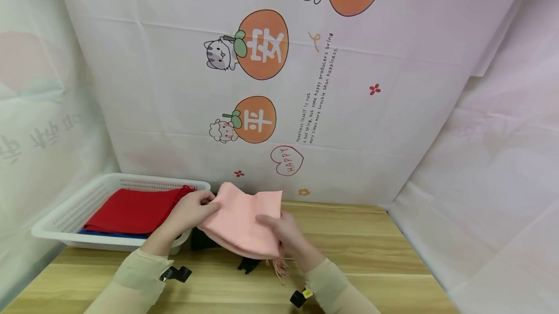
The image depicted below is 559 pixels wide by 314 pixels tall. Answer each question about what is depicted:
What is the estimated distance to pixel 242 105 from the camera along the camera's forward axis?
57.8cm

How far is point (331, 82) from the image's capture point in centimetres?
55.4

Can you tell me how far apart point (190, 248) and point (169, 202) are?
0.16 meters

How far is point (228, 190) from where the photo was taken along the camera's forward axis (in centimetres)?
59.1

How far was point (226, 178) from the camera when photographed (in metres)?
0.73

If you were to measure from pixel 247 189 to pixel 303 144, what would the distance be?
28.8 centimetres

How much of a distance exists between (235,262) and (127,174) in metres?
0.47

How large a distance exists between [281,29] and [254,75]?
128mm

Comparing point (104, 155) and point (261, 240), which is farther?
point (104, 155)

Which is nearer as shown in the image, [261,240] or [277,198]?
[261,240]

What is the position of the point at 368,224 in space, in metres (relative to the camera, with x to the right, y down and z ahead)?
(0.342, 0.275, 0.751)

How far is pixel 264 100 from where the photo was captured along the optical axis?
1.887 feet

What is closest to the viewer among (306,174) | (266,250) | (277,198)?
(266,250)

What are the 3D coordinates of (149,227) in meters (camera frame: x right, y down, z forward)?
(-0.336, 0.212, 0.561)

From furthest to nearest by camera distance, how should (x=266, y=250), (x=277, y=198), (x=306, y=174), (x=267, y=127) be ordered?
(x=306, y=174)
(x=267, y=127)
(x=277, y=198)
(x=266, y=250)

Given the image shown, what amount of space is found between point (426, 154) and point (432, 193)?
143mm

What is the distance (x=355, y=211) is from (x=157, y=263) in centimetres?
68.4

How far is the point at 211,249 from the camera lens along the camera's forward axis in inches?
22.93

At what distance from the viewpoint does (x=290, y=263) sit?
1.841ft

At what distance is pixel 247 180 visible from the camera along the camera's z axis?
747 mm

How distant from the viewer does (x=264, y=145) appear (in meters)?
0.66

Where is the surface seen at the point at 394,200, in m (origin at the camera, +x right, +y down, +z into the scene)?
(0.479, 0.194, 0.826)

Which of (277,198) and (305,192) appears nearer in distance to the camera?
(277,198)
